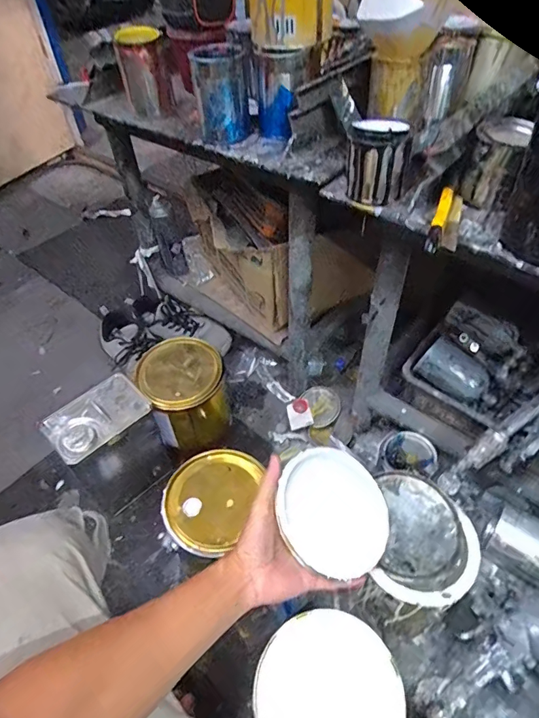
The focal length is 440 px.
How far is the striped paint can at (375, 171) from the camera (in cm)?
49.9
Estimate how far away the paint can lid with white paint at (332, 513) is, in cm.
54.1
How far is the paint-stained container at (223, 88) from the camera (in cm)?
60.6
